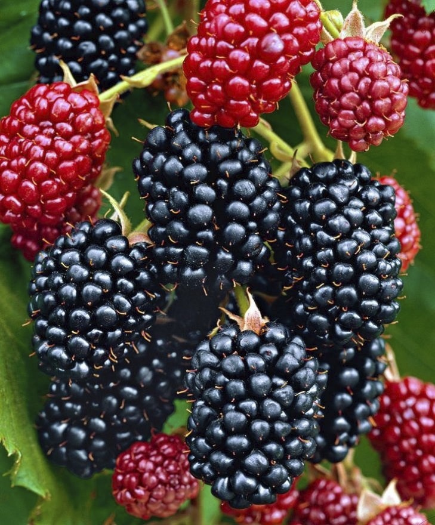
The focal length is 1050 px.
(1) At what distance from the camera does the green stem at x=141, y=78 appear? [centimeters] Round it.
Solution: 19 cm
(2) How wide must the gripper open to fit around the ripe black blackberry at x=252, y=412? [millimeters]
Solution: 19 mm
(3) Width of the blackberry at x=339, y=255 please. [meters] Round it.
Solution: 0.02 m
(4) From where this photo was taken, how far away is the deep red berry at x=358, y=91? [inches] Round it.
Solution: 7 in
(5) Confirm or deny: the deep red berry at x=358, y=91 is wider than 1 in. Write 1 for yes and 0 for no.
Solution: 0
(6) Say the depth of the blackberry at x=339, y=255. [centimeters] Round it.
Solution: 17 cm
